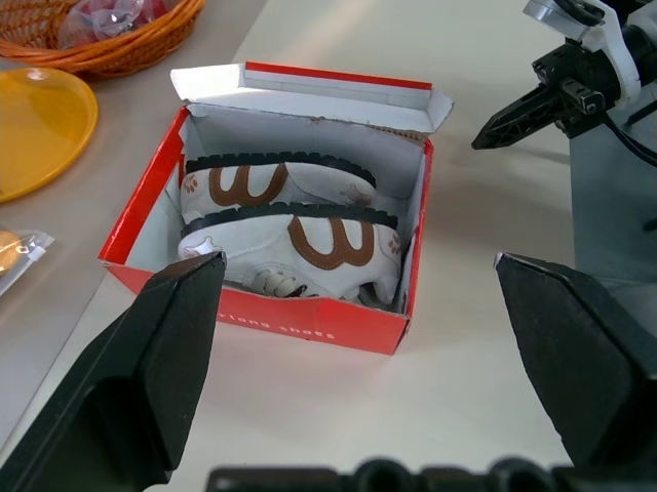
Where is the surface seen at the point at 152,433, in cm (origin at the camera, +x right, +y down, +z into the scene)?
(-2.8, 3.0, 6.4)

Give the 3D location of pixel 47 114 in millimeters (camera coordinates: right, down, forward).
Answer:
(-289, -138, 412)

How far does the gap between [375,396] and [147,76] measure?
16.09 inches

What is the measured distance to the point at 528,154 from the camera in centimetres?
33.3

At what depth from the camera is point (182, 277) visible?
0.079 meters

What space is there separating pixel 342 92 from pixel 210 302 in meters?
0.271

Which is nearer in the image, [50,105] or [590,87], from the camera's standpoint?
[590,87]

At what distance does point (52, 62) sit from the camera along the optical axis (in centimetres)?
37.6

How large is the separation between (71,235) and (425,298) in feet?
0.990

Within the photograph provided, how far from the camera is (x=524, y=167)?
32.5cm

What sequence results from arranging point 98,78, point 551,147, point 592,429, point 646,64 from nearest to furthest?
point 592,429 < point 646,64 < point 551,147 < point 98,78

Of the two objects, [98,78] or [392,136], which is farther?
[98,78]

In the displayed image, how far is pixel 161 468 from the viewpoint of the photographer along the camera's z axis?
69mm

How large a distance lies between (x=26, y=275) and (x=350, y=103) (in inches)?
11.92

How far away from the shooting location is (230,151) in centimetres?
32.1

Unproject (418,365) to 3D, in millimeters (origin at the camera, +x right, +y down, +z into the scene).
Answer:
(57, 75, 253)

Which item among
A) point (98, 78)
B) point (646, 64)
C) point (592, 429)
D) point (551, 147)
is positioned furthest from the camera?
point (98, 78)

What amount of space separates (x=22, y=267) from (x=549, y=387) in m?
0.358

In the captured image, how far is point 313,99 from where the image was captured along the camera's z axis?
31.8 centimetres

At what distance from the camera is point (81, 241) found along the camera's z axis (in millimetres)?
344

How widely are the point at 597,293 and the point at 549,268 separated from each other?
1.1 cm

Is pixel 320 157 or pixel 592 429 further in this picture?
pixel 320 157

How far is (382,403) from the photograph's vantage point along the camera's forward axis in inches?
9.67
